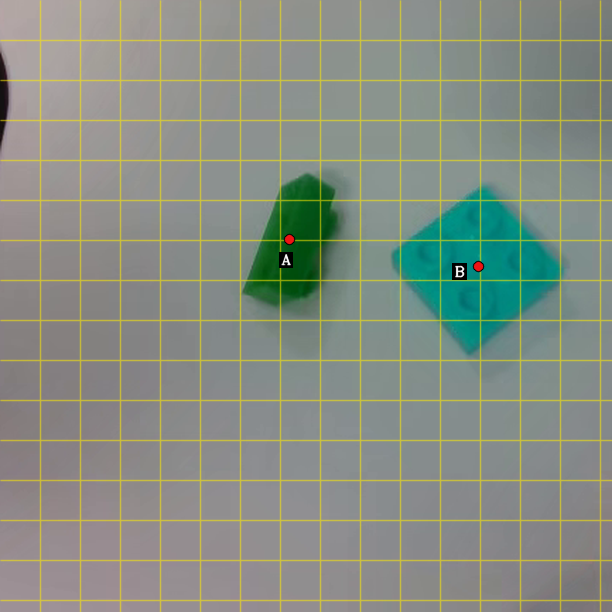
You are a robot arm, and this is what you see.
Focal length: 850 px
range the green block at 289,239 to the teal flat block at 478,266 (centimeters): 4.8
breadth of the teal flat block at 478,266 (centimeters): 3.4
